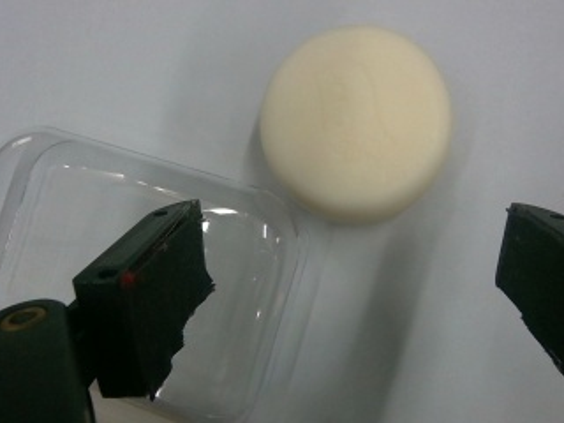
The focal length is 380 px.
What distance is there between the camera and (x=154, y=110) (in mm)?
178

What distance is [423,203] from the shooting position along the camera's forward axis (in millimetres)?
150

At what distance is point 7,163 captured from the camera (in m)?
0.192

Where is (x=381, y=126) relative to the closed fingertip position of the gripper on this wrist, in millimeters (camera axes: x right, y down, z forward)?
(11, -34, 6)

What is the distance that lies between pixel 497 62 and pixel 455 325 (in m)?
0.107

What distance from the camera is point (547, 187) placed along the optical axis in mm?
140

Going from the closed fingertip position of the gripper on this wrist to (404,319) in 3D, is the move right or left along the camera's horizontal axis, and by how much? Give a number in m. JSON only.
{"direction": "right", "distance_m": 0.029}

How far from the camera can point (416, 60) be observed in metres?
0.119

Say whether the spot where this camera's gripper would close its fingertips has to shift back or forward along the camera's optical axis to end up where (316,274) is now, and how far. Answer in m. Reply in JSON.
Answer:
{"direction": "forward", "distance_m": 0.045}

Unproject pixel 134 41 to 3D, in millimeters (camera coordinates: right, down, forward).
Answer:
(-67, -78, 182)

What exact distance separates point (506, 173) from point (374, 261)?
6.3 cm

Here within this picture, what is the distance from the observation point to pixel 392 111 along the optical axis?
118mm

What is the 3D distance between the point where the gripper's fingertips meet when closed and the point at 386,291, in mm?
51

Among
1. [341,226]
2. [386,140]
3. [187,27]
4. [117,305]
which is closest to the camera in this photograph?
[117,305]

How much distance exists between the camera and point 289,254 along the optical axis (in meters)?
0.160

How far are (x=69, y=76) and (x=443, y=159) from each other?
0.172 metres

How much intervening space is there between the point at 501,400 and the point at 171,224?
0.457 ft

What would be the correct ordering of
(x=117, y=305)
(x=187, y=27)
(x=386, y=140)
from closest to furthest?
(x=117, y=305), (x=386, y=140), (x=187, y=27)

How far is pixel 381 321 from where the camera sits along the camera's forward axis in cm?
15.1

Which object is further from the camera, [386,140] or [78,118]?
[78,118]

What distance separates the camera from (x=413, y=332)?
0.148 m

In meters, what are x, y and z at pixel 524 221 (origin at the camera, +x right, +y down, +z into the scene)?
(0.056, 0.002, 0.083)

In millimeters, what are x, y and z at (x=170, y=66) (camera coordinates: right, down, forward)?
(-50, -66, 177)

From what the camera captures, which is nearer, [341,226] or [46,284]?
[341,226]

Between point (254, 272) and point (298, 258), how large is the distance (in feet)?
0.065

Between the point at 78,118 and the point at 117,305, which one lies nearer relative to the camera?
the point at 117,305
